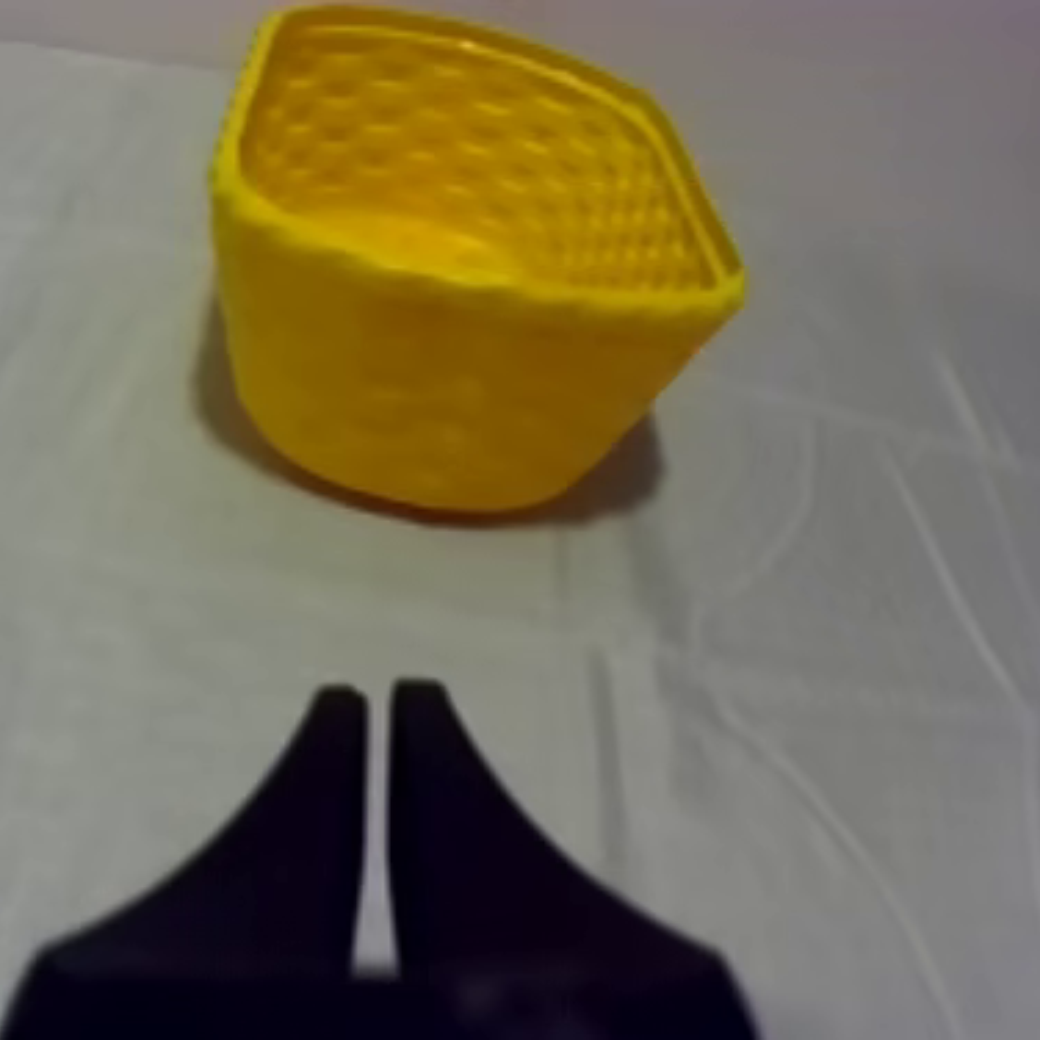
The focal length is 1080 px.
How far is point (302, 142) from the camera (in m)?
0.455
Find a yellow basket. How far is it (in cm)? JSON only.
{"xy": [502, 239], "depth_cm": 49.4}
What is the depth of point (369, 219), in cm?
49.0
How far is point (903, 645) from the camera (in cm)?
39.0
